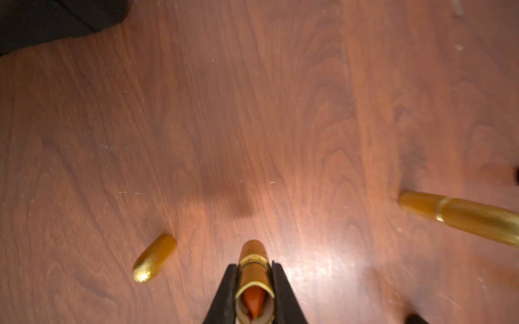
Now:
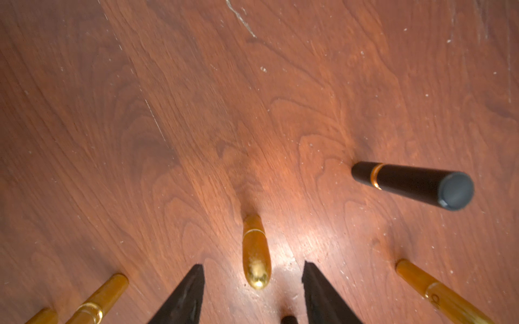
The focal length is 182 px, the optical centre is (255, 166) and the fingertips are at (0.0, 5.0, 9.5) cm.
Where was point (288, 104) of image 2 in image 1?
[473, 88]
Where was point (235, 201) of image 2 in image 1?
[397, 172]
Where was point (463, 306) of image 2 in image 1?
out of view
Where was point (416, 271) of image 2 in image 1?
out of view
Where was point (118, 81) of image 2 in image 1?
[322, 16]
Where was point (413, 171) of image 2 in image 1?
out of view
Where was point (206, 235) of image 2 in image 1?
[358, 200]
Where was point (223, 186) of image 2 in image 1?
[389, 152]
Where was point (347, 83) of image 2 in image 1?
out of view
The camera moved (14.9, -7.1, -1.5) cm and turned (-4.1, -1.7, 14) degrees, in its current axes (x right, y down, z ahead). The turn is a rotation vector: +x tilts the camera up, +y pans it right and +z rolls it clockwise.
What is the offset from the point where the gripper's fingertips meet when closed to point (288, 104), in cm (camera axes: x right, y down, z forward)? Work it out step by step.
Match in image 1: (473, 88)
Lens distortion: small
Without the rotation = (473, 88) rotated by (4.1, 1.7, -14) degrees = (468, 13)
Parallax in x = 468 - 288 = 180 px
Pixels from centre = 468 - 255 = 213 px
Depth = (focal length · move right - pixels from centre · move ahead) / parallax = (182 · 14.9 - 213 · (-1.5)) / 180 = (2711.8 - (-319.5)) / 180 = 3031.3 / 180 = 16.8 cm
Right of the camera ≈ 3.1 cm
Down from the camera ≈ -5.4 cm
Offset = (right, down, depth) - fingertips = (3.1, -5.4, 16.8) - (0.0, 5.0, 9.5) = (3.1, -10.4, 7.3) cm
If I closed now, would that point be between the fingertips? no
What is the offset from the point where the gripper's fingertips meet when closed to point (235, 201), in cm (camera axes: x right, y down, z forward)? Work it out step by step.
Match in image 1: (397, 172)
Lens distortion: small
Without the rotation = (397, 172) rotated by (4.1, 1.7, -14) degrees = (402, 123)
Parallax in x = 402 - 235 = 167 px
Pixels from centre = 402 - 255 = 147 px
Depth = (focal length · move right - pixels from centre · move ahead) / parallax = (182 · 14.9 - 147 · (-1.5)) / 167 = (2711.8 - (-220.5)) / 167 = 2932.3 / 167 = 17.6 cm
Right of the camera ≈ -2.0 cm
Down from the camera ≈ 3.2 cm
Offset = (right, down, depth) - fingertips = (-2.0, 3.2, 17.6) - (0.0, 5.0, 9.5) = (-2.0, -1.8, 8.1) cm
If I closed now, would that point be between the fingertips? no
